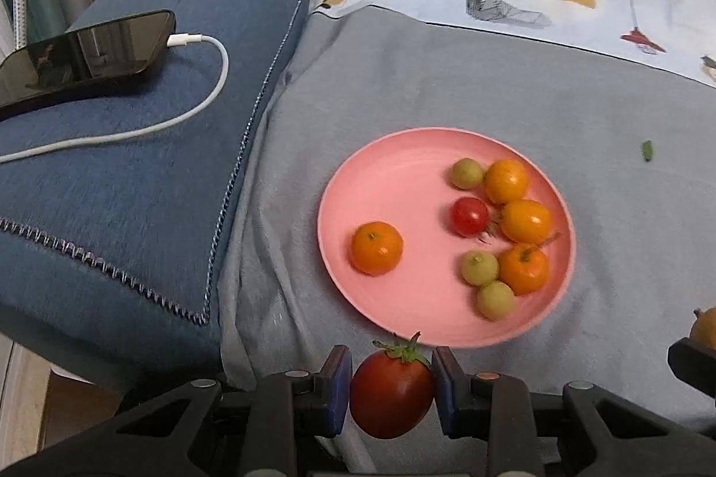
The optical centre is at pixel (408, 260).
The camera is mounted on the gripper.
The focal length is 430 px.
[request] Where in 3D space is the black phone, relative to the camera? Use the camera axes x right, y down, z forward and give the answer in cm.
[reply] (-18.1, -12.4, 20.6)
